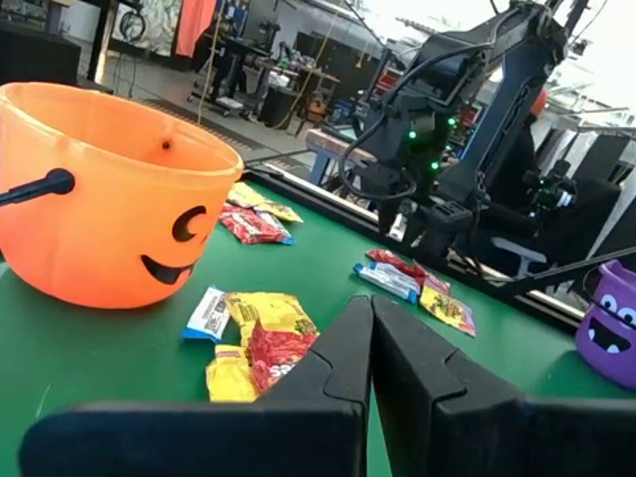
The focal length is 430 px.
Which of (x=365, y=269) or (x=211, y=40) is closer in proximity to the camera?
(x=365, y=269)

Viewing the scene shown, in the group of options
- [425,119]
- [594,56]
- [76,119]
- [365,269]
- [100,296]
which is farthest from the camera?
[594,56]

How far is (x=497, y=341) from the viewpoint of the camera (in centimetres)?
57.3

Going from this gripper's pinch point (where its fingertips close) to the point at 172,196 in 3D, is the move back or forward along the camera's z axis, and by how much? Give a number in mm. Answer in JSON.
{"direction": "forward", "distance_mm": 185}

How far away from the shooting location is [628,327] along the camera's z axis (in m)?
0.56

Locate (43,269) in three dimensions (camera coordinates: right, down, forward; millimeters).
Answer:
(-191, 22, 304)

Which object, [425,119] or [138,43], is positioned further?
[138,43]

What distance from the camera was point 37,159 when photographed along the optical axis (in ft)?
0.88

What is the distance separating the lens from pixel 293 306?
1.383 feet

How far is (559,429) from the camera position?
34 millimetres

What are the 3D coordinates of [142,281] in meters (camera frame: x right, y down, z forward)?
(-0.132, 0.032, 0.327)

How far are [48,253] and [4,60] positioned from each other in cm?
353.1

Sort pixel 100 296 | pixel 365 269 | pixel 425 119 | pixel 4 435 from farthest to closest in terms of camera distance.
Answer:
1. pixel 365 269
2. pixel 425 119
3. pixel 100 296
4. pixel 4 435

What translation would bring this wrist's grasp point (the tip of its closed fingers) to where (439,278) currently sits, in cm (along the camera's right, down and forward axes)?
(18.9, 4.8, 60.4)

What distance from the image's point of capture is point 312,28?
17.031 ft

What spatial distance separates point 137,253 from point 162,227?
2.6 centimetres

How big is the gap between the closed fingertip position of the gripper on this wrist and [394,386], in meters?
0.03

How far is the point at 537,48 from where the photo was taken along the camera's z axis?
2.059 feet

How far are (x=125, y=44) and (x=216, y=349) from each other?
539.8cm

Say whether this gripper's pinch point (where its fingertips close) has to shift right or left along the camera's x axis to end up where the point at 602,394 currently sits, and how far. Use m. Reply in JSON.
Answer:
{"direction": "right", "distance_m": 0.358}

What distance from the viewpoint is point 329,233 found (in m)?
0.71

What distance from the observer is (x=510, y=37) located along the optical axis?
53.5 cm

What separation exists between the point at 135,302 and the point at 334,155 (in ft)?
5.33

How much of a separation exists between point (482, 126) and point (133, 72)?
521.8cm

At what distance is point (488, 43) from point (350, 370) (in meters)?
0.52

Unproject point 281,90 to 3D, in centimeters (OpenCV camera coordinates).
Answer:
(-45.1, -184.1, 538.6)

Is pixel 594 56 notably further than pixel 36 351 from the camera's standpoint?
Yes
